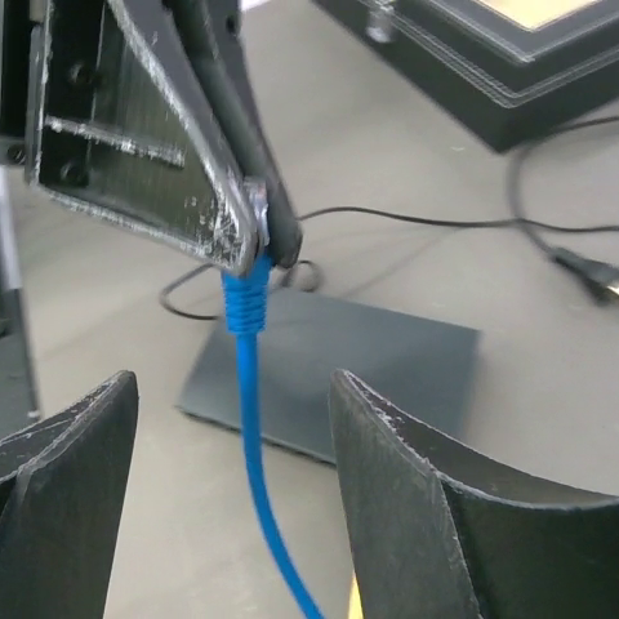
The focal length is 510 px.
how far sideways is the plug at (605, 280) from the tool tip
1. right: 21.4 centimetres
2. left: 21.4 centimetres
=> 1.
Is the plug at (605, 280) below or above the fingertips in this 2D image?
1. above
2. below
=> 1.
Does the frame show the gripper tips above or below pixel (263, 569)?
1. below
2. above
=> 2.
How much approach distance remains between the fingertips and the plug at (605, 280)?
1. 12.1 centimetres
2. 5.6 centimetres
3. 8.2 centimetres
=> 1.
